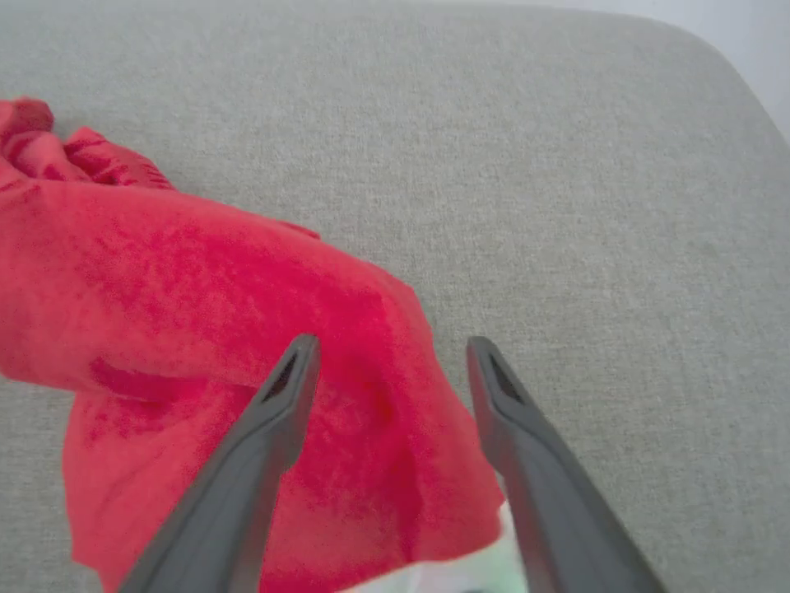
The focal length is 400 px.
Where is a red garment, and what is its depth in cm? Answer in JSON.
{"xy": [132, 293], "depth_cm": 12.2}
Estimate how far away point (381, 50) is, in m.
0.252
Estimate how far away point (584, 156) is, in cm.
21.7
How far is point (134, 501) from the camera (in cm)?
11.9
